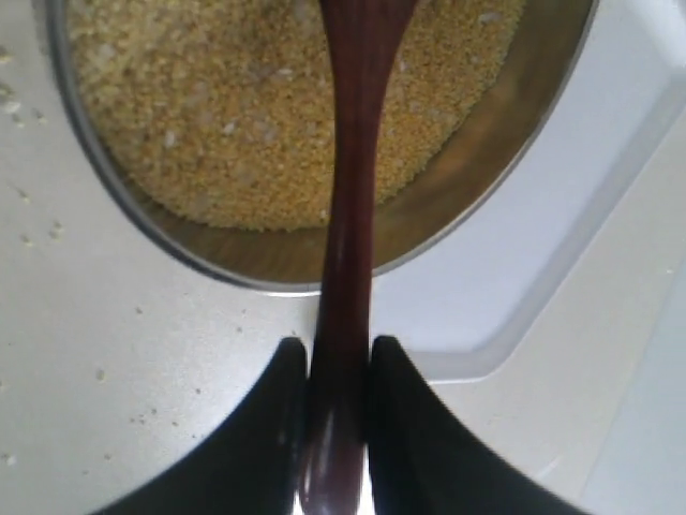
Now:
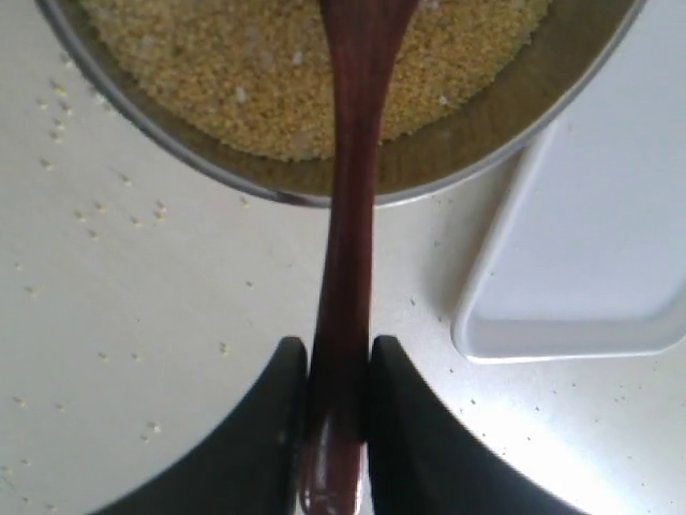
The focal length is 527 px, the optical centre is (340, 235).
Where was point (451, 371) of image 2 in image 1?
hidden
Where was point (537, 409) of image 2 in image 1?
hidden
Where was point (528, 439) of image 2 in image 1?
hidden
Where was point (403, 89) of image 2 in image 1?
hidden
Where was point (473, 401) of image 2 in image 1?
hidden
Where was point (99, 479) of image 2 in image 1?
out of view
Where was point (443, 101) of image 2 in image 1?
hidden
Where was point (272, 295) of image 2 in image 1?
[161, 322]
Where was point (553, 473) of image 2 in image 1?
hidden
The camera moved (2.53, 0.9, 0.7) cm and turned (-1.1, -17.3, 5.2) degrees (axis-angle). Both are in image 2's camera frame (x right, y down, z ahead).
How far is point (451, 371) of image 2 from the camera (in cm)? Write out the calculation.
Match in image 1: hidden, so can't triangulate
Depth ≈ 28.1 cm
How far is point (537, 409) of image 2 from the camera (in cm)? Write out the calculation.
Match in image 1: hidden, so can't triangulate
Depth ≈ 33.2 cm
